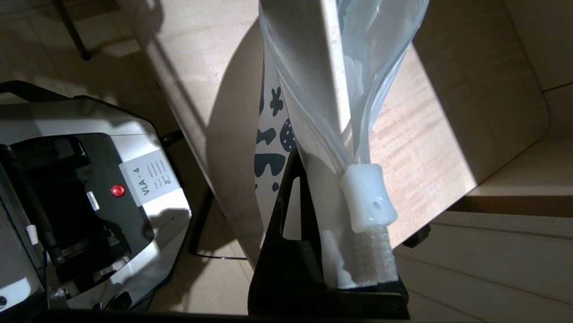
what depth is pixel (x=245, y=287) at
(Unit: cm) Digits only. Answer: 94.4
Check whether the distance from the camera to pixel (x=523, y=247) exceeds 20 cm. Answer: yes
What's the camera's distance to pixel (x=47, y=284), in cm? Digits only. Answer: 29.3
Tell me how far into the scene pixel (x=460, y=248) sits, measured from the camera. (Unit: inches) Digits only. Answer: 24.1
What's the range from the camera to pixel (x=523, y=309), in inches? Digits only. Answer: 21.2
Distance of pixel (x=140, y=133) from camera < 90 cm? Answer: yes
